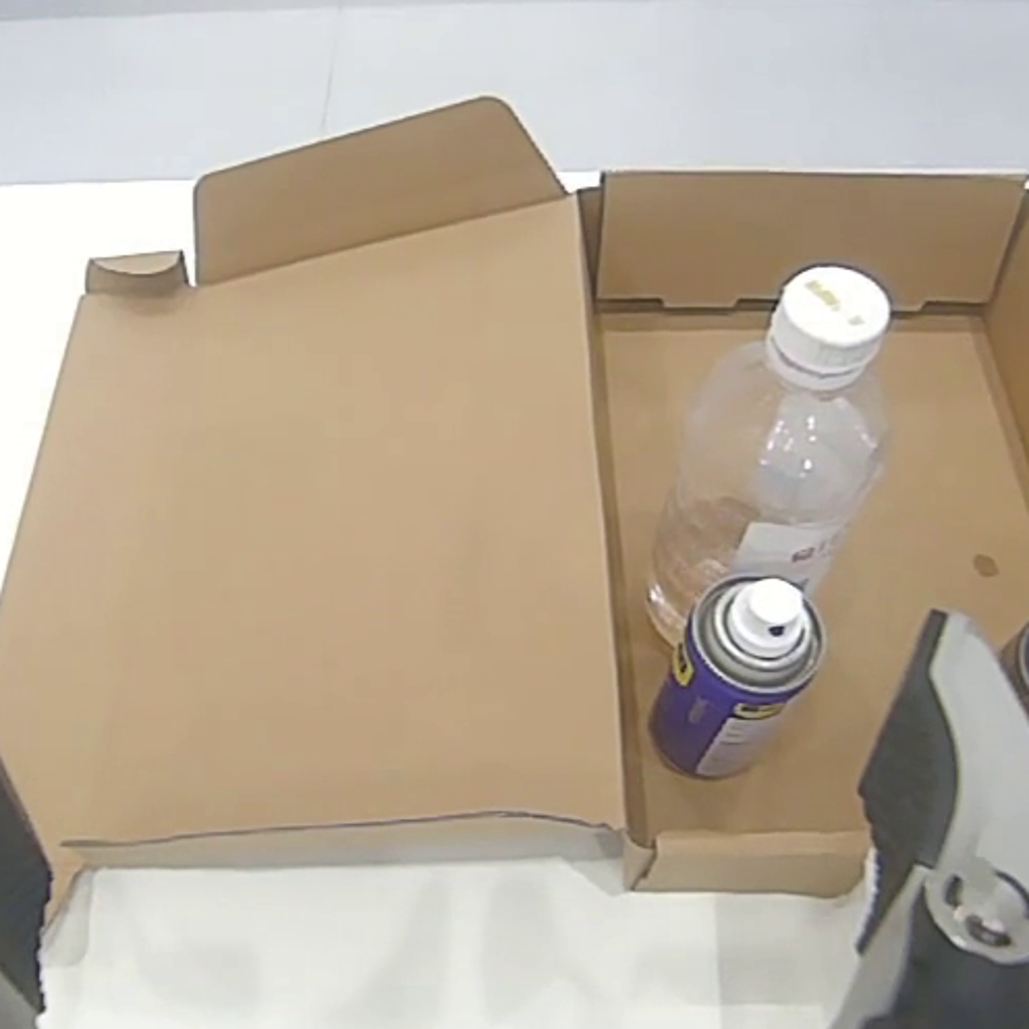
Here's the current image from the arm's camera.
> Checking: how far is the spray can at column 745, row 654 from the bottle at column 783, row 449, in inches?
2.6 inches
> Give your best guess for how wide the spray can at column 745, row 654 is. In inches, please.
1.5 inches
